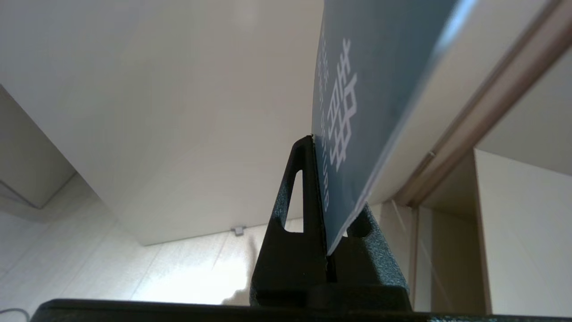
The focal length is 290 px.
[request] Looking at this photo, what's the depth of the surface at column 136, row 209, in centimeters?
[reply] The depth is 76.3 cm.
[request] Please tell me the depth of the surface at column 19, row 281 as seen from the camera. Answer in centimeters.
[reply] 87.9 cm.
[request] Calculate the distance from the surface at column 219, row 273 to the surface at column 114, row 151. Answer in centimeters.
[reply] Around 53.3 cm, point to point.
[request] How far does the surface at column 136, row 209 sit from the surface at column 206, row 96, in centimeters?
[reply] Estimated: 42.8 cm.
